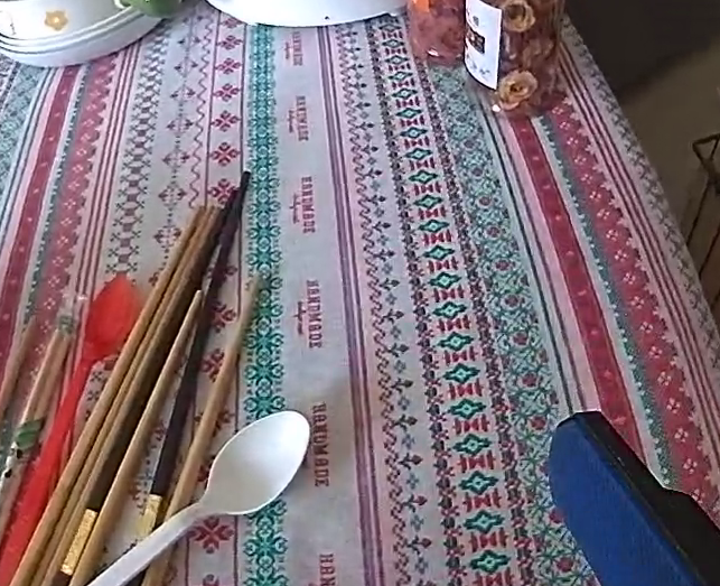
Seen from the camera, the spot at pixel column 456, row 509 lies at a depth of 28 centimetres.
In this image, the depth of the spot at pixel column 413, row 580 is roughly 27 centimetres.
The camera is separated from the spot at pixel column 578, row 146 by 39 centimetres.
Comparing the spot at pixel column 660, row 403 and the spot at pixel column 605, row 278, the smaller distance from the camera belongs to the spot at pixel column 660, row 403.
The spot at pixel column 333, row 334 appears at a camera distance of 34 centimetres.
distance from the spot at pixel column 578, row 146 to the spot at pixel column 413, row 580 is roughly 26 centimetres
A string stretched from the spot at pixel column 605, row 278 to the spot at pixel column 401, row 495 would measure 15 centimetres.
